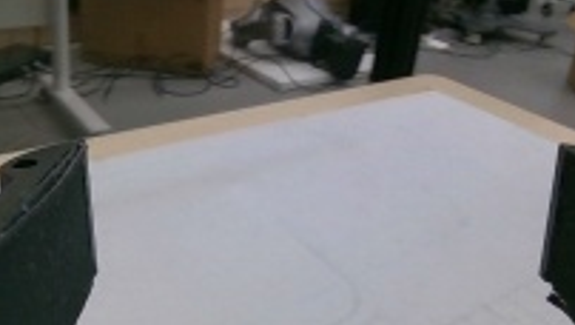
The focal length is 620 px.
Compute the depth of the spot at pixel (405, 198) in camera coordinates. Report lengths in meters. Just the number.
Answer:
0.472
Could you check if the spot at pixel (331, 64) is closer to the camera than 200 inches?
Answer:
Yes.
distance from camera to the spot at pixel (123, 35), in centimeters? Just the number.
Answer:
239.2
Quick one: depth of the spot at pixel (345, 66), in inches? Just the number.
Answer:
100.1
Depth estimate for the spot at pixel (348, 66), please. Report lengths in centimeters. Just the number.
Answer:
254.1
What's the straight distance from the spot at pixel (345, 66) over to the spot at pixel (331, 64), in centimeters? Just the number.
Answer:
6.1
